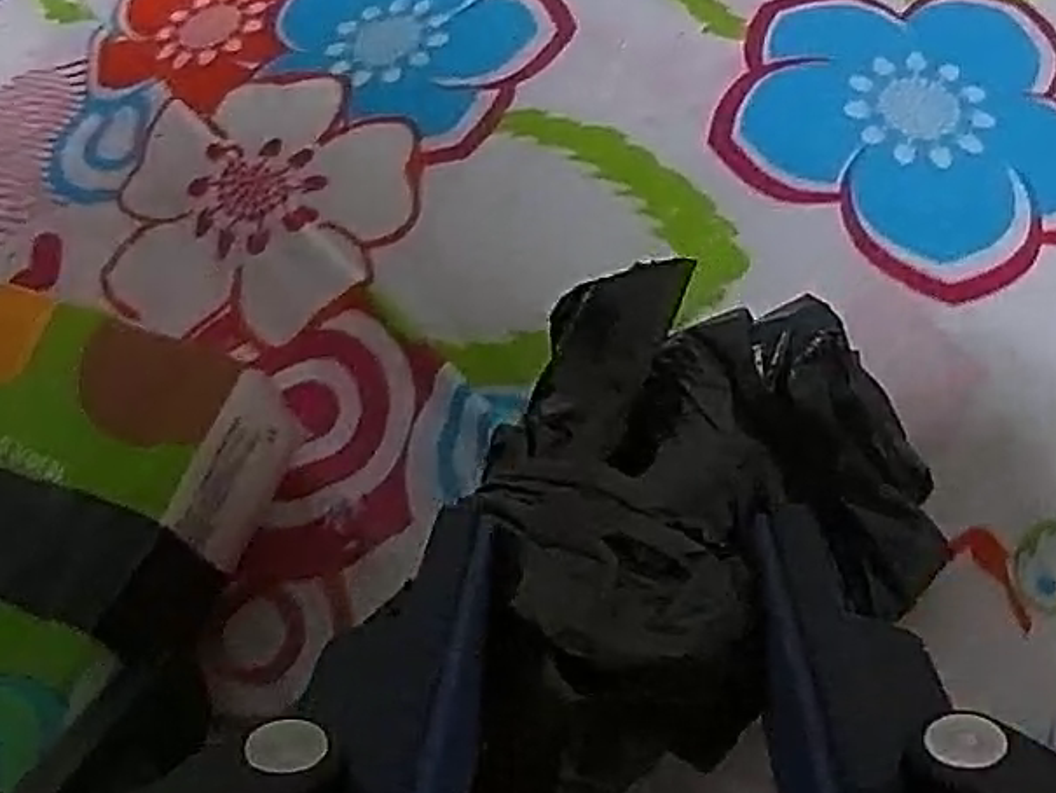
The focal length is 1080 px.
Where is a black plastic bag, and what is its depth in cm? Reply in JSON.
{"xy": [624, 654], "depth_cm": 10.5}
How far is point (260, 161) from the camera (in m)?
0.21
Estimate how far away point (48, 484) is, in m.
0.13
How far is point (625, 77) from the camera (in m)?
0.21
